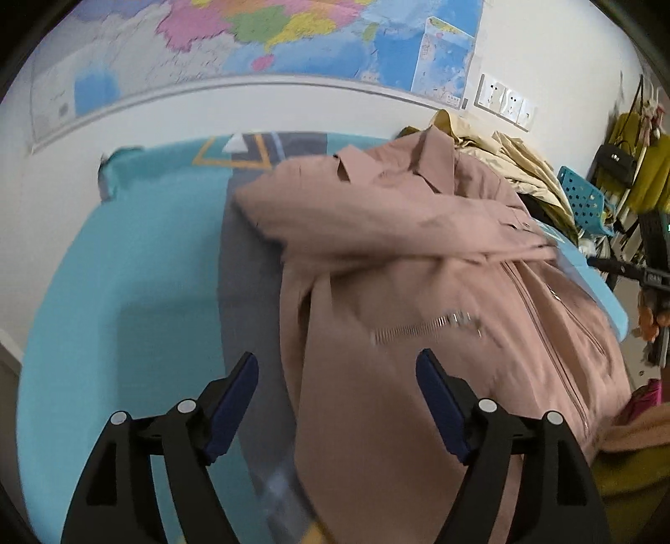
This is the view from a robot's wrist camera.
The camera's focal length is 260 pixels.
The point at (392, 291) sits 20.2 cm from the camera.
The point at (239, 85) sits 29.3 cm from the camera.
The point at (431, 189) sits 36.0 cm from the camera.
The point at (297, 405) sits 13.7 cm from the camera.
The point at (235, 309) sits 18.4 cm from the camera.
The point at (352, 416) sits 13.2 cm from the camera.
